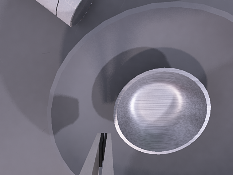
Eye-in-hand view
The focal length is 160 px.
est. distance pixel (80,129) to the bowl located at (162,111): 8 centimetres
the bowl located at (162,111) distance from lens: 15 centimetres
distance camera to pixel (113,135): 17 centimetres
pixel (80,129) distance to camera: 15 centimetres
